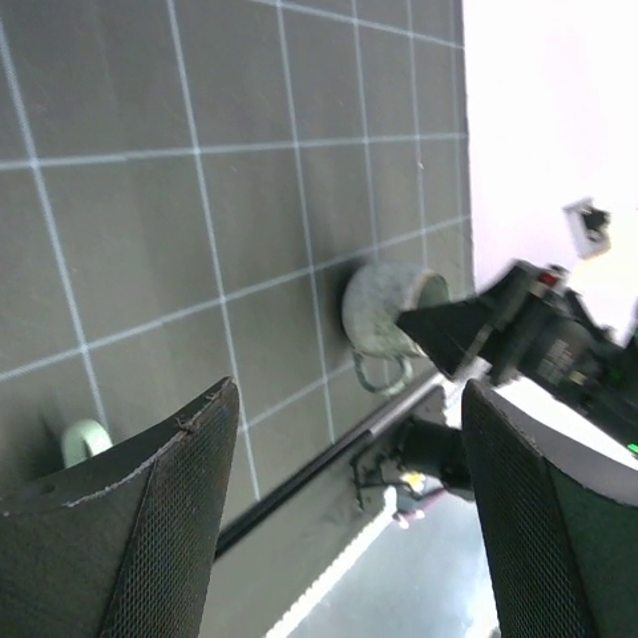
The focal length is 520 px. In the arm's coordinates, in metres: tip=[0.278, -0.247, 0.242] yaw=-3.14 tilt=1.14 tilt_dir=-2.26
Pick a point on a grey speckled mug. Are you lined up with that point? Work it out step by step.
Grey speckled mug: at (387, 289)
Spot straight below the gripper: (12, 330)
Offset right in the image ≈ 0.279 m
Offset up in the image ≈ 0.015 m
Image right, in the arm's axes = (cos(yaw), sin(yaw)) = (cos(-3.14), sin(-3.14)) = (-1.000, -0.002)
Image up, in the arm's axes = (-sin(yaw), cos(yaw)) = (0.002, -1.000)
Move = offset right * image right + offset up * image up = 0.279 * (-1.000, -0.002) + 0.015 * (0.002, -1.000) = (-0.279, -0.016) m
Target = tip + move = (0.278, -0.247) + (-0.279, -0.016) = (-0.001, -0.263) m
Length of the move = sqrt((-0.279)^2 + (-0.016)^2) = 0.279 m
Lined up (within 0.02 m)? 0.279 >= 0.02, so no
